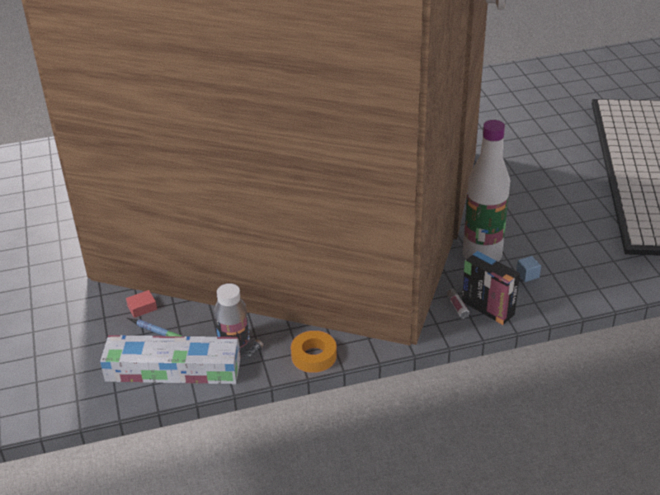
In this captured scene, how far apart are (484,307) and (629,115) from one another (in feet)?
1.92

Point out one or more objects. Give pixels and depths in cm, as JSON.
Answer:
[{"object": "box", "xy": [171, 359], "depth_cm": 133.2}]

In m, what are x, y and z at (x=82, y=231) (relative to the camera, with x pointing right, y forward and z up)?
(-0.358, 1.458, 0.023)

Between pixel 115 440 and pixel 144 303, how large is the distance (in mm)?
791

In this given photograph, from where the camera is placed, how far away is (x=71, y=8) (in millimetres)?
1216

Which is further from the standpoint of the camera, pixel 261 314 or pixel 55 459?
pixel 55 459

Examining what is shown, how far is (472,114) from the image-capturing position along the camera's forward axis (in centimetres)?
154.5

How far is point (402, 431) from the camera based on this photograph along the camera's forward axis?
2.14m

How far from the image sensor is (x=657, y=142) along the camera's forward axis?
1.74 meters

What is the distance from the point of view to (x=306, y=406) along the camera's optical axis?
2.21 metres

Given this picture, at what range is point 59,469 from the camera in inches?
82.22

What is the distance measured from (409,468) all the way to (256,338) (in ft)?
2.55

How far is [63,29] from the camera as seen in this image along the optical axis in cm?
123.9

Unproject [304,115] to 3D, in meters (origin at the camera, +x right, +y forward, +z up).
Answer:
(-0.030, 1.208, 0.159)

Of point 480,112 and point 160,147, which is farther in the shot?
point 480,112

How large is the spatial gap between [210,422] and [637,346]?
3.239 feet

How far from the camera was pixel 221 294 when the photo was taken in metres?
1.33

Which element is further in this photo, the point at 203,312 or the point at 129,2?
the point at 203,312
